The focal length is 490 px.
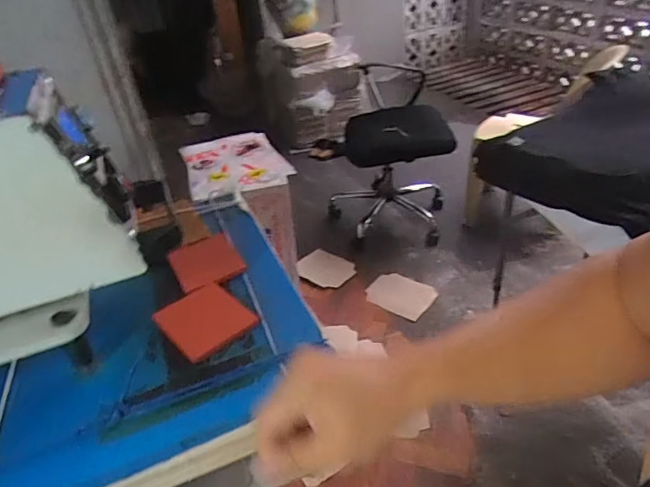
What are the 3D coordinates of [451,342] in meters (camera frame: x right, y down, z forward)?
(0.098, 0.076, 0.376)

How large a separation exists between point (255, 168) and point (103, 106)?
540mm

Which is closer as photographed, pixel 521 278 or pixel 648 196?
pixel 648 196

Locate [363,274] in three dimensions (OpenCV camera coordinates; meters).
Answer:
(0.182, 0.146, 2.295)

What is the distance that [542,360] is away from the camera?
0.369 m

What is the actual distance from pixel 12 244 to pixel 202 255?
238mm

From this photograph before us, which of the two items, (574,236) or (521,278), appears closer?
(574,236)

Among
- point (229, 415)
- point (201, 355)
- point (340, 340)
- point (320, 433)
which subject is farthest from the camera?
point (340, 340)

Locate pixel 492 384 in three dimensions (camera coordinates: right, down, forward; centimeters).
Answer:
(12.5, 10.5, 36.3)

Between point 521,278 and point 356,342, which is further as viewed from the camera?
point 521,278

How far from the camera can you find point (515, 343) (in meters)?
0.373

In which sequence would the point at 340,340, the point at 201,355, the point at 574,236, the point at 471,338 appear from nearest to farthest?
the point at 471,338
the point at 201,355
the point at 574,236
the point at 340,340

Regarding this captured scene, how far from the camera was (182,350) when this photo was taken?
1.596 feet

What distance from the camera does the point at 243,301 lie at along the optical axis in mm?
541

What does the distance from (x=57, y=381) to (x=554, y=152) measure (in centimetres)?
124.7

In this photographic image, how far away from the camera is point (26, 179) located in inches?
14.51

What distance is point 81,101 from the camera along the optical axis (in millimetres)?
1572

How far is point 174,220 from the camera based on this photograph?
46.8 centimetres

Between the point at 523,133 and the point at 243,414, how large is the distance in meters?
1.211

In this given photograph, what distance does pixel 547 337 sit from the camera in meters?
0.373

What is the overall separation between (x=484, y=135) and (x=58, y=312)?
231.5cm

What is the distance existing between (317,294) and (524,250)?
1072mm

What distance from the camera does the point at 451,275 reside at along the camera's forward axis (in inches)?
88.90
